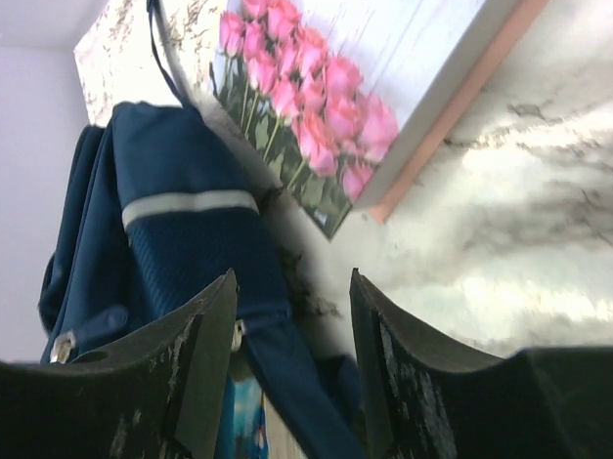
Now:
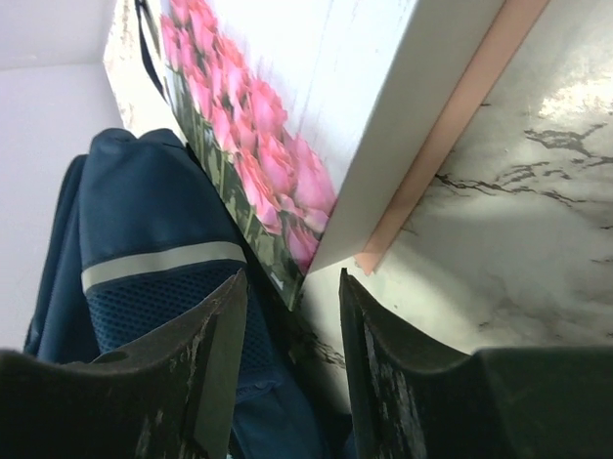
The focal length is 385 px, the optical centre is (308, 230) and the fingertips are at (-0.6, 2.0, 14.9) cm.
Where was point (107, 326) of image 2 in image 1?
[149, 252]
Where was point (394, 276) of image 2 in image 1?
[398, 223]
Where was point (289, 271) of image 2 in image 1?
[338, 204]
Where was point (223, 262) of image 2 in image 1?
[246, 210]
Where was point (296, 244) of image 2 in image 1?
[349, 179]
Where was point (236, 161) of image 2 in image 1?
[294, 123]
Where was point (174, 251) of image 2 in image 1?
[207, 194]
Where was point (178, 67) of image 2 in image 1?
[236, 53]
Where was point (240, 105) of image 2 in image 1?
[313, 77]
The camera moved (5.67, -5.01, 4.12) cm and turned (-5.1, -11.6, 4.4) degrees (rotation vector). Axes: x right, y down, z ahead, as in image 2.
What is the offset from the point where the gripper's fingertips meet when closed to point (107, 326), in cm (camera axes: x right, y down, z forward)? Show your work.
In image 1: (149, 252)
Lens distortion: small
Corrected for the turn = (149, 252) rotated by (5.1, 11.6, -4.4) degrees = (235, 226)
Parallax in x = 235 − 107 = 128 px
Pixels from centre = 235 − 308 = -73 px
Depth = (focal length × move right − pixels from centre × move ahead) ÷ parallax = (385 × 5.67 − (-73) × 4.12) ÷ 128 = (2182.95 − (-300.76)) ÷ 128 = 2483.71 ÷ 128 = 19.4 cm
Right of the camera ≈ -10.3 cm
Down from the camera ≈ 4.9 cm
From the fingertips = (right, down, depth) − fingertips = (-10.3, 4.9, 19.4) − (-0.6, 2.0, 14.9) = (-9.7, 2.9, 4.5) cm
Between the fingers? no
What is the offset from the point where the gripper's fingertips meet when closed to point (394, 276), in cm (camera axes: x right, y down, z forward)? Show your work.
In image 1: (398, 223)
Lens distortion: small
Corrected for the turn = (398, 223) rotated by (5.1, 11.6, -4.4) degrees = (484, 176)
Parallax in y = 176 − 276 = -100 px
Pixels from centre = 176 − 230 = -54 px
Depth = (focal length × move down − pixels from centre × move ahead) ÷ parallax = (385 × (-5.01) − (-54) × 4.12) ÷ (-100) = (-1928.85 − (-222.48)) ÷ (-100) = -1706.37 ÷ (-100) = 17.1 cm
Right of the camera = (x − centre x) × depth ÷ focal length = (394 − 308) × 17.1 ÷ 385 = 3.8 cm
Down from the camera = (y − centre y) × depth ÷ focal length = (276 − 230) × 17.1 ÷ 385 = 2.0 cm
From the fingertips = (right, down, depth) − fingertips = (3.8, 2.0, 17.1) − (-0.6, 2.0, 14.9) = (4.4, 0.0, 2.2) cm
Between the fingers? maybe
